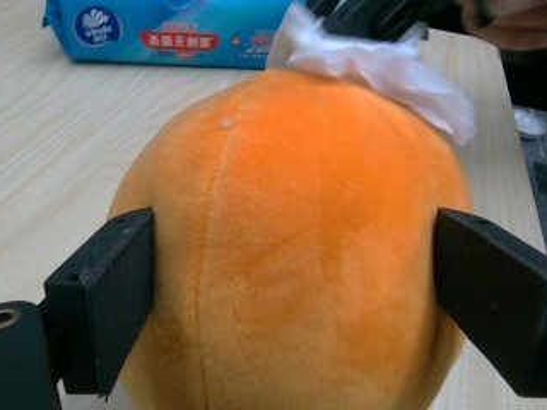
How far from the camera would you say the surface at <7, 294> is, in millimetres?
161 mm
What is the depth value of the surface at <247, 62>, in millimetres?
306 mm
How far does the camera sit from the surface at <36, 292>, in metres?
0.163 m
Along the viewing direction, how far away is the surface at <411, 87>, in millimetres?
122 mm
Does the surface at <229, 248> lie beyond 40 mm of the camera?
yep
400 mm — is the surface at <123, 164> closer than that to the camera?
yep
